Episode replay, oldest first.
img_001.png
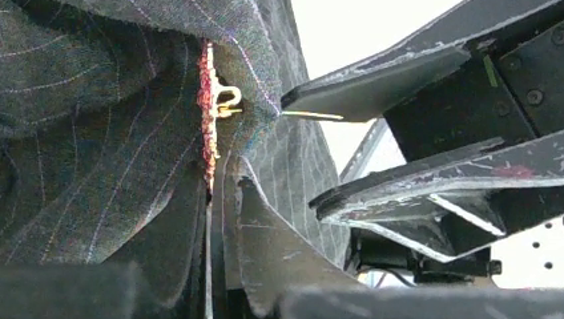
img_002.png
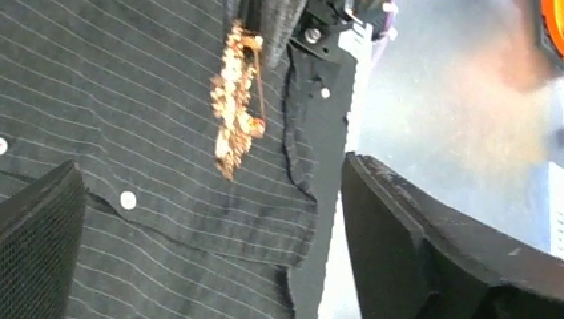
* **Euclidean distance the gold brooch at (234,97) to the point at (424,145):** 49.0 cm
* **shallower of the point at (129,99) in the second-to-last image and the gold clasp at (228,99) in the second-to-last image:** The gold clasp at (228,99) in the second-to-last image
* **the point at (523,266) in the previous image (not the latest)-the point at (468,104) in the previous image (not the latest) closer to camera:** The point at (468,104) in the previous image (not the latest)
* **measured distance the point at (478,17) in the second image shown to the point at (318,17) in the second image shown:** 30.5 cm
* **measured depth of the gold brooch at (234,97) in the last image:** 14.4 cm
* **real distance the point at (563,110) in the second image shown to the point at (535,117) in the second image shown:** 8.7 cm
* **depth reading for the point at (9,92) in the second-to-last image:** 17.5 cm
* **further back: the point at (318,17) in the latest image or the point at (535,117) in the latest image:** The point at (535,117) in the latest image
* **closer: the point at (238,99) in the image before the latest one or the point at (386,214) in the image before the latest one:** The point at (238,99) in the image before the latest one
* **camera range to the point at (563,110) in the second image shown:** 83.9 cm
